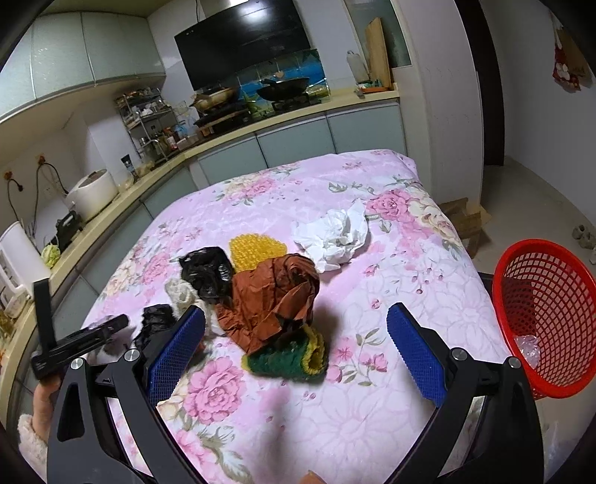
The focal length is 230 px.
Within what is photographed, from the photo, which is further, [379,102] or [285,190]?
[379,102]

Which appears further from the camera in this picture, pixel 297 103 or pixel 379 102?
pixel 297 103

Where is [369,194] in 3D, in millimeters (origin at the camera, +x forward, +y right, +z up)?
(332, 112, 77)

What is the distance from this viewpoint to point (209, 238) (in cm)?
38.1

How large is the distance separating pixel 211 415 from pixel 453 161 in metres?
1.114

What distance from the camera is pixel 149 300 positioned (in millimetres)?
297

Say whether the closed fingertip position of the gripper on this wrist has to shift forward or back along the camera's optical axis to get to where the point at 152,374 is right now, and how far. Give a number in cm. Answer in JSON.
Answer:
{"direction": "back", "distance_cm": 6.9}

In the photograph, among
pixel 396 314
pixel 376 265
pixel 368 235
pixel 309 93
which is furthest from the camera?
pixel 309 93

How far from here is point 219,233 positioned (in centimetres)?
38.6

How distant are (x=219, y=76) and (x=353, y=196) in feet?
4.819

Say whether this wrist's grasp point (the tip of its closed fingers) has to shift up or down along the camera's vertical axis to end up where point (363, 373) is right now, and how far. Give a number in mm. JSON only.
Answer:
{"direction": "down", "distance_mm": 58}

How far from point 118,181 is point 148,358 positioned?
4.514 feet

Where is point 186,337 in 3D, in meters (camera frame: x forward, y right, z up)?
(0.089, -0.049, -0.042)

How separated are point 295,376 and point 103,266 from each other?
0.762 metres

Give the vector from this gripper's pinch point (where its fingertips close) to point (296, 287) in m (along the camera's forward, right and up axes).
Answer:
(0.016, -0.001, 0.009)

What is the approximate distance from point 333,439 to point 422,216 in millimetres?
257

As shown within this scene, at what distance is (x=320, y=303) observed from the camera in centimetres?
21.1

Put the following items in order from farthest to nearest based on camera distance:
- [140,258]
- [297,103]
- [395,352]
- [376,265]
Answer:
1. [297,103]
2. [140,258]
3. [376,265]
4. [395,352]

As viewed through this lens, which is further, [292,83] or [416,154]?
[292,83]

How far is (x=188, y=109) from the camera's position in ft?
4.469

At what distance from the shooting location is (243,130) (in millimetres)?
1028

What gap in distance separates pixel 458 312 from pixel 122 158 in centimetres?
148.7

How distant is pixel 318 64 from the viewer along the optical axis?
1.191 meters

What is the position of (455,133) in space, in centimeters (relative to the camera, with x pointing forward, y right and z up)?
(70.2, 66.9, 46.6)

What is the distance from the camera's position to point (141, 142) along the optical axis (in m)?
1.150

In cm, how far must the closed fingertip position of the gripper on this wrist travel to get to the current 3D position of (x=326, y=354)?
6.9

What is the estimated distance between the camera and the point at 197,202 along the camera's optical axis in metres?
0.530
